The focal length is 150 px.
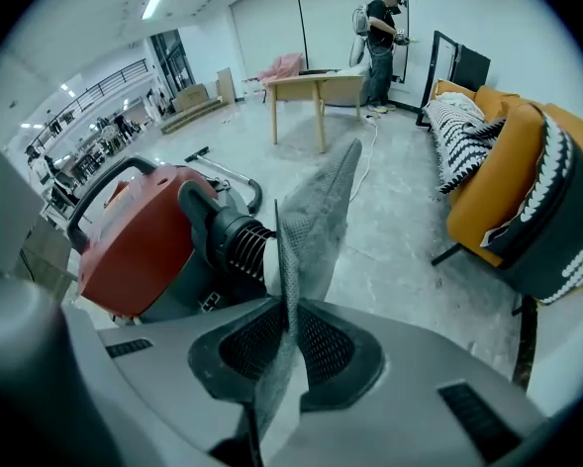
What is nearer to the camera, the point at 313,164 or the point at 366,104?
the point at 313,164

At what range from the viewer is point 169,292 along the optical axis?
11.6 centimetres

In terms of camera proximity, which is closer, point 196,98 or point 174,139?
point 174,139

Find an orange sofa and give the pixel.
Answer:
[524,180]

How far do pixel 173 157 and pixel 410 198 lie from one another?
7.183 ft

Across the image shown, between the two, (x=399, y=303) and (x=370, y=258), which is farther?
(x=370, y=258)

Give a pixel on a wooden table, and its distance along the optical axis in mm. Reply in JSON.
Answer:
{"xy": [311, 86], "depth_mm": 589}

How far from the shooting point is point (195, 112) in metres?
2.641

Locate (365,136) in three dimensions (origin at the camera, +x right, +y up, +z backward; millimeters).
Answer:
(603, 774, -996)

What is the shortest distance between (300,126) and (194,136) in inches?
63.40

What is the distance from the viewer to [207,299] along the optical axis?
14.3 centimetres

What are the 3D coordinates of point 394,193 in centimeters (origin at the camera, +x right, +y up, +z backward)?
(50.5, 19.0, -63.7)

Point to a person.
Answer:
(380, 33)

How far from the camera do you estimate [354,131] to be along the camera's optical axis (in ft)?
3.486

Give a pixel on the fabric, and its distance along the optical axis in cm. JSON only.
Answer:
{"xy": [316, 221], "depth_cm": 10.7}

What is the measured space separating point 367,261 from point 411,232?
24.7 centimetres

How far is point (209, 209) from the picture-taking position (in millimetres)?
120

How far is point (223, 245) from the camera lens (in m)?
0.116

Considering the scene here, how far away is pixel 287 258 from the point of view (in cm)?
10.1

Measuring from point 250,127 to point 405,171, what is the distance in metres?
1.555

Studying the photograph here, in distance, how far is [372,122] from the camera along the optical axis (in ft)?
3.828
